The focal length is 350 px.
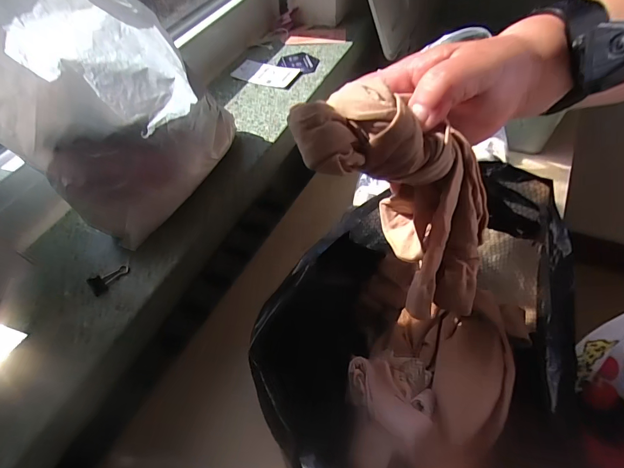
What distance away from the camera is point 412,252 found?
0.25m

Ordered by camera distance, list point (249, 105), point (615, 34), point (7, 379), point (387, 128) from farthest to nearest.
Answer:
point (249, 105) > point (7, 379) > point (615, 34) > point (387, 128)

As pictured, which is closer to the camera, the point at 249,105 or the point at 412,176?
the point at 412,176

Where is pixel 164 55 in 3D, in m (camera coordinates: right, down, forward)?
(-0.125, -0.152, 0.296)

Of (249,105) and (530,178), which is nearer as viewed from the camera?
(530,178)

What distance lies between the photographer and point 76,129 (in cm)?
28.5

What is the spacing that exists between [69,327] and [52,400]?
6.2 centimetres

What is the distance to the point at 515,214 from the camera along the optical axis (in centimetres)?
27.3

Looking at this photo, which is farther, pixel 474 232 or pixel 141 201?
pixel 141 201

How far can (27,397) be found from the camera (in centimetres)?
27.3

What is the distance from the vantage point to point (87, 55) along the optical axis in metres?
0.27

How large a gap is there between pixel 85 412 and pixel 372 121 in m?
0.31

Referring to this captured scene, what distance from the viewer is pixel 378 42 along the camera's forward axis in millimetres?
620

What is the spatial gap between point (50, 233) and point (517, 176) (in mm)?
463

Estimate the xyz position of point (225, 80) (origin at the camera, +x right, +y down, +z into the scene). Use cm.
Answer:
(-13.6, -24.2, 54.6)

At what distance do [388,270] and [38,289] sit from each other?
0.34 m

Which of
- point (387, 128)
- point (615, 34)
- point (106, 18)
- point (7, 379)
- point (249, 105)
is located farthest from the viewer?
point (249, 105)

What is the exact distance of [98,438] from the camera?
0.45 meters

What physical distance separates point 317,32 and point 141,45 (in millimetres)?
427

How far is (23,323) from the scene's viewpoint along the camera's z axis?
0.31m

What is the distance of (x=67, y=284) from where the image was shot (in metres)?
0.33

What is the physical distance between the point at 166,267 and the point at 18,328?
0.437 feet

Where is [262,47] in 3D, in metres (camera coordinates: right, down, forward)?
(-0.086, -0.323, 0.600)
